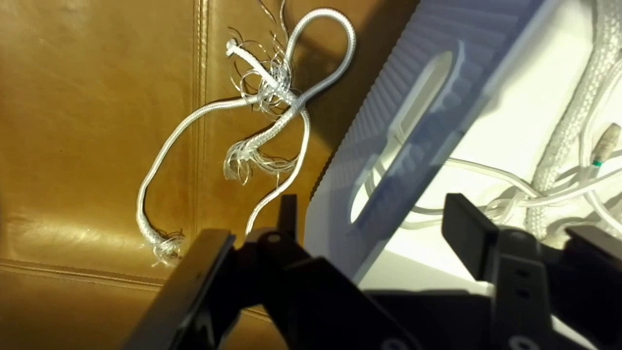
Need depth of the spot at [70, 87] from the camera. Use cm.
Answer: 32.4 centimeters
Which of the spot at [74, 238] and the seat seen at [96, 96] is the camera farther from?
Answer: the spot at [74, 238]
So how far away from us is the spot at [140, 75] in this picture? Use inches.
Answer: 12.4 inches
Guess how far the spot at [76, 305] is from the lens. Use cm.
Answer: 37.7 centimeters
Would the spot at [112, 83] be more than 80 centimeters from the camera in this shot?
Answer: nope
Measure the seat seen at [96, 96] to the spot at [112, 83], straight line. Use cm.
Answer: 2.1 centimeters
